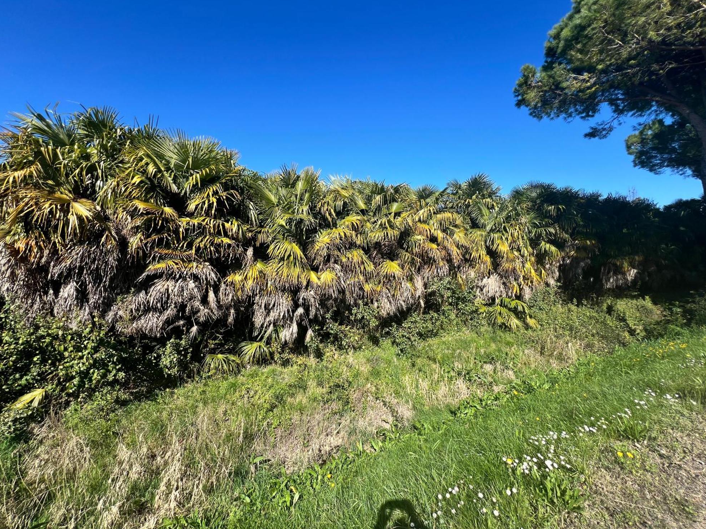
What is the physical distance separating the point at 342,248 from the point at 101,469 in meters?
5.33

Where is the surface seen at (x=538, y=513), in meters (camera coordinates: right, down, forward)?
(1.37, 1.84, 1.97)

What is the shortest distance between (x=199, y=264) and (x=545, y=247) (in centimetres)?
1073

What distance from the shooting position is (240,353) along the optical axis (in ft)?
20.2

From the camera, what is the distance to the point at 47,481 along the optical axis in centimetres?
268

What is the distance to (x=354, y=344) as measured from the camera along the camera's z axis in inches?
273

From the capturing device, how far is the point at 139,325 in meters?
4.87

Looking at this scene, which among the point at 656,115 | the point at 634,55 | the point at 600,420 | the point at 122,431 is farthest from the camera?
the point at 656,115

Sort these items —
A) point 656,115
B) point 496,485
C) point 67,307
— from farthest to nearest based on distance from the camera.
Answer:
point 656,115 > point 67,307 > point 496,485

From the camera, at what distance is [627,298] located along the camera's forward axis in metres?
9.52

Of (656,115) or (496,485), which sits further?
(656,115)

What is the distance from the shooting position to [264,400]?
4497 mm

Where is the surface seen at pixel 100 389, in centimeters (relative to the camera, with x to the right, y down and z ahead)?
(-404, 200, 423)

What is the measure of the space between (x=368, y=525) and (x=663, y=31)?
1307cm

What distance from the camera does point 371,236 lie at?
7157 mm

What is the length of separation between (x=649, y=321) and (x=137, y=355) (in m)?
13.5

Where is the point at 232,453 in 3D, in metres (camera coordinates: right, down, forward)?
(-1.54, 2.43, 3.40)

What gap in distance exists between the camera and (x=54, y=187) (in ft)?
14.4

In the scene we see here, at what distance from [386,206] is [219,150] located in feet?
15.1

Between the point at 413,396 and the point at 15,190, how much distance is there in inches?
292

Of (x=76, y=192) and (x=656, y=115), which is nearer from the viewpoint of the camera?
(x=76, y=192)

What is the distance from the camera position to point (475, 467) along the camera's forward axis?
2.60m

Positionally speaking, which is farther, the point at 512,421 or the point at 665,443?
the point at 512,421
